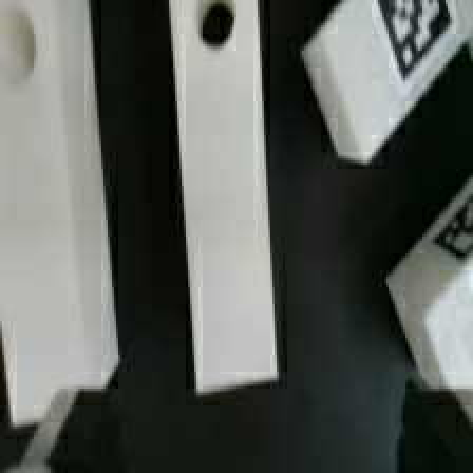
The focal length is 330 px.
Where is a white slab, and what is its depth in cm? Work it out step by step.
Pixel: (218, 89)
Edges: (185, 196), (267, 190)
Apparent span = sqrt((267 - 185)^2 + (196 - 190)^2) = 82 px
True span ≈ 2.9 cm
Distance = focal length * true span / apparent span = 330 * 2.9 / 82 = 11.7 cm
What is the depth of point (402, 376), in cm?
15.3
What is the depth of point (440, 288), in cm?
12.8
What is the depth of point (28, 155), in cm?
11.8
